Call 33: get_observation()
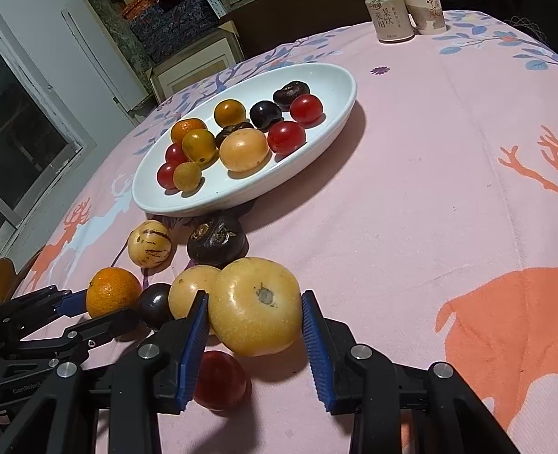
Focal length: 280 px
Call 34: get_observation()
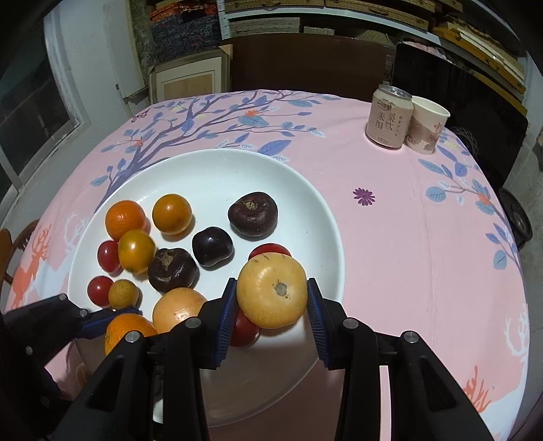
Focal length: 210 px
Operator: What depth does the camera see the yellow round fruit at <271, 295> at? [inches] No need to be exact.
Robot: ~4 inches
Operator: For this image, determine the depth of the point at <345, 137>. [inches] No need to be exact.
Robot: ~11 inches
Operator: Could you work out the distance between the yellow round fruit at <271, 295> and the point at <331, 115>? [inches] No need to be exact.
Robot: ~13 inches
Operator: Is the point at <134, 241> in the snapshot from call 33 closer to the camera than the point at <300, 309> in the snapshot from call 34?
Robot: Nope
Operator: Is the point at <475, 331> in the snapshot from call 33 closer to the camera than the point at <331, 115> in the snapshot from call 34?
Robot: Yep
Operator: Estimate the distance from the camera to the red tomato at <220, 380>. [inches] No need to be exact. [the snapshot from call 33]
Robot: ~4 inches
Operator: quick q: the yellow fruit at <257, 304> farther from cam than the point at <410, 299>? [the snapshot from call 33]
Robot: Nope
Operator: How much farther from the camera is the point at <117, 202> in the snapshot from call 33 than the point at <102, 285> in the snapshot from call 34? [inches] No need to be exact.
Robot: 9 inches
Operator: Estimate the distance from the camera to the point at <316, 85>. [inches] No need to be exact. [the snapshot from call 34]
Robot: ~35 inches
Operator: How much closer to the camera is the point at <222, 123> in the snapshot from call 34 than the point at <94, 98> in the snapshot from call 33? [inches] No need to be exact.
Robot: 34 inches
